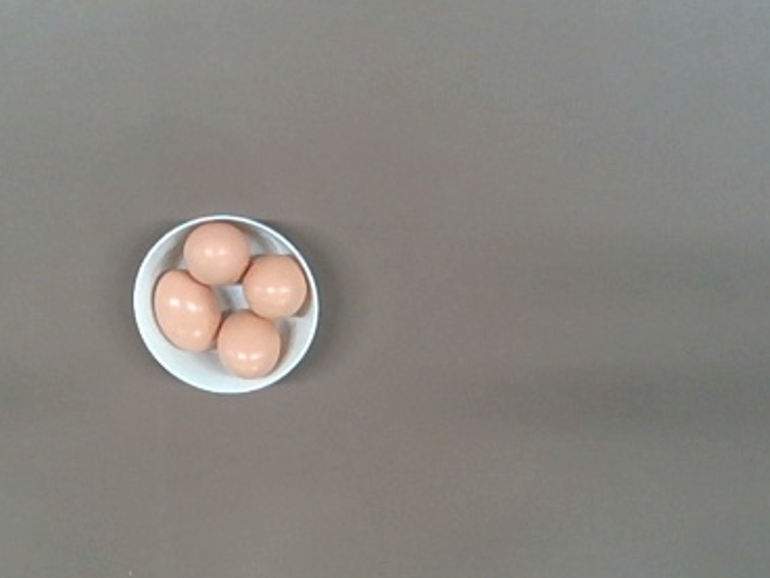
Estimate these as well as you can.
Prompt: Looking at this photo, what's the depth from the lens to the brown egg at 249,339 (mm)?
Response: 525

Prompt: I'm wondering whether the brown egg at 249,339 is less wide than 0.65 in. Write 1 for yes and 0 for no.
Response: 0

